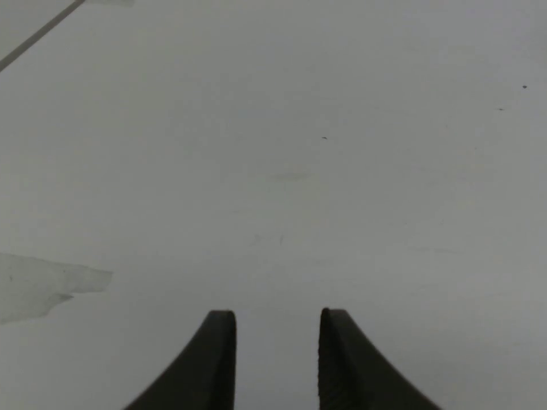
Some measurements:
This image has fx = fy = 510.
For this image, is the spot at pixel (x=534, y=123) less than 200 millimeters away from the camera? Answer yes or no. no
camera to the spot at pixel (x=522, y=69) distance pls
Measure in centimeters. ~46.2 centimeters
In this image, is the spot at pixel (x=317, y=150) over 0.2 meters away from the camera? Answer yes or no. yes
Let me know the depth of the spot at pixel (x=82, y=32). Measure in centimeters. ~48.7 centimeters
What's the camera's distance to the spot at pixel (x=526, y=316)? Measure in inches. ~10.6 inches
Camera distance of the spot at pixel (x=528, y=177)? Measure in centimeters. ~35.3 centimeters
